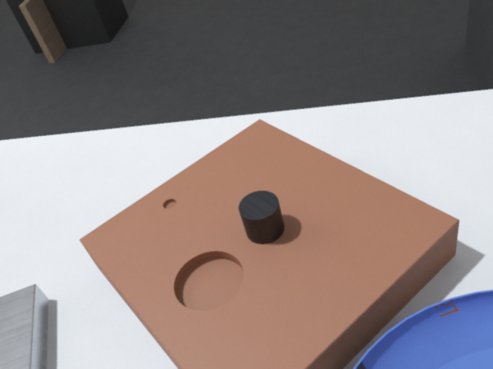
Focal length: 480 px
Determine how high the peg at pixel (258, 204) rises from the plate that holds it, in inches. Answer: 0.9
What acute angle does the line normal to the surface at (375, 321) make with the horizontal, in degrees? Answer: 0
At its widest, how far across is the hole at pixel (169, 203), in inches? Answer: 0.4
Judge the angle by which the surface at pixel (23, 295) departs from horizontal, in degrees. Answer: 0
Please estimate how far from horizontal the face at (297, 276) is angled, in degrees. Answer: 0
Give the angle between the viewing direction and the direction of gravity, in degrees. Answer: 49
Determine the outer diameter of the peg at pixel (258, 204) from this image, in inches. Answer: 1.0
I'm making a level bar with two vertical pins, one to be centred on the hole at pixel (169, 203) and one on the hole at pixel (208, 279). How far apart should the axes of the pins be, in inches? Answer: 3.2
